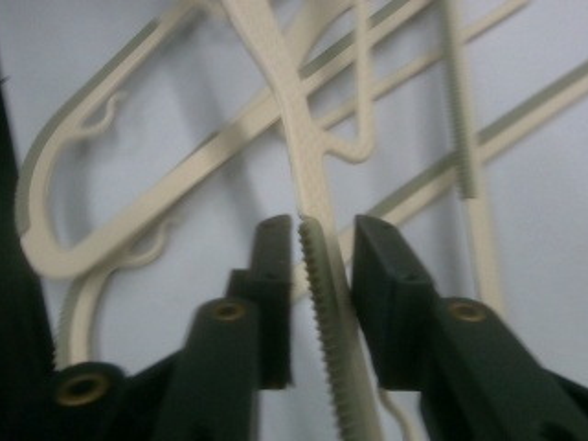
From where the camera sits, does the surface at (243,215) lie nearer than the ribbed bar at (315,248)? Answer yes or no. No.
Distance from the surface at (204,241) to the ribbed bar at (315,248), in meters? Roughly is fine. 0.09 meters.
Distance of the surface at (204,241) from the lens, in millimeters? 173 millimeters.
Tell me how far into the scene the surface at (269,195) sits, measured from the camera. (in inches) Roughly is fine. 7 inches.
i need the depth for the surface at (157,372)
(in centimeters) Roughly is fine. 6 centimeters.
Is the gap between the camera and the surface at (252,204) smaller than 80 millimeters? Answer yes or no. No.
